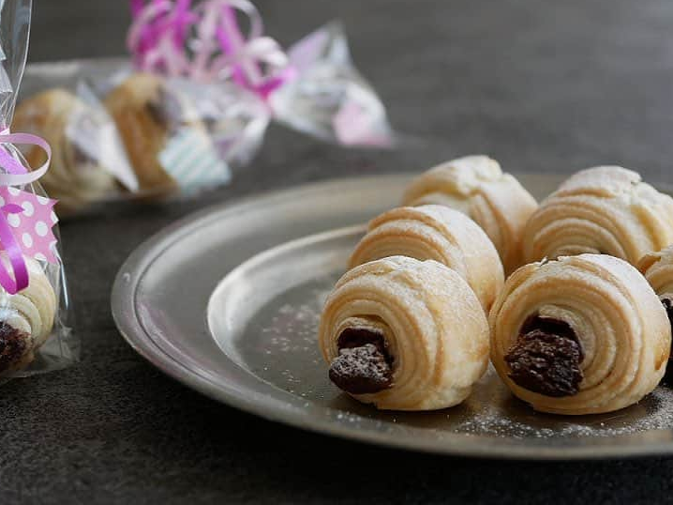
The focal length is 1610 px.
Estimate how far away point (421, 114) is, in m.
0.875
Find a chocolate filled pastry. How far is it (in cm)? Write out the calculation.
Position in the image: (579, 335)
Opposite edges: (491, 328), (667, 343)
Span in the image = sqrt((667 - 491)^2 + (343 - 328)^2) = 177 px
True span ≈ 5.2 cm
Depth = focal length * true span / span in the image = 1610 * 5.2 / 177 = 47.3 cm
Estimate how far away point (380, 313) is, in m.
0.476
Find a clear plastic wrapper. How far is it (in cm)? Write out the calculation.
Position in the image: (135, 131)
Opposite edges: (13, 124), (261, 139)
Span in the image = sqrt((261 - 13)^2 + (139 - 124)^2) = 248 px
True span ≈ 10.7 cm
Depth = focal length * true span / span in the image = 1610 * 10.7 / 248 = 69.5 cm
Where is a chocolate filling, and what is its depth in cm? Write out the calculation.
Position in the image: (546, 358)
Opposite edges: (528, 319), (565, 395)
Span in the image = sqrt((565 - 528)^2 + (395 - 319)^2) = 85 px
True span ≈ 2.5 cm
Depth = focal length * true span / span in the image = 1610 * 2.5 / 85 = 47.4 cm
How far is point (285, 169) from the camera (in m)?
0.781
